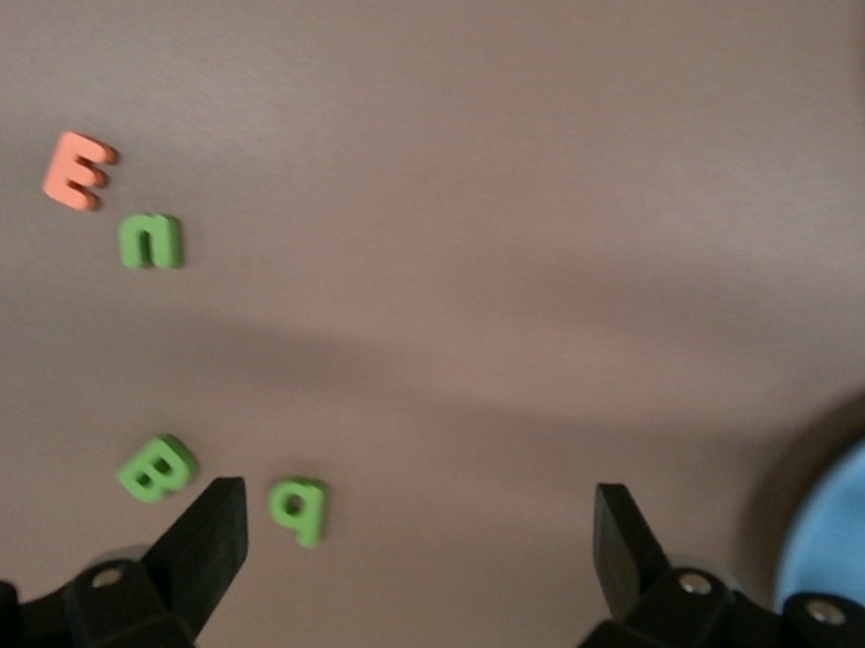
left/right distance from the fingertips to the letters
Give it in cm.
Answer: 13.3 to the left
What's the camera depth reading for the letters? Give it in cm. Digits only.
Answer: 27.3
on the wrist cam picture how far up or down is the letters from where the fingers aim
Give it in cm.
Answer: 7.5 up
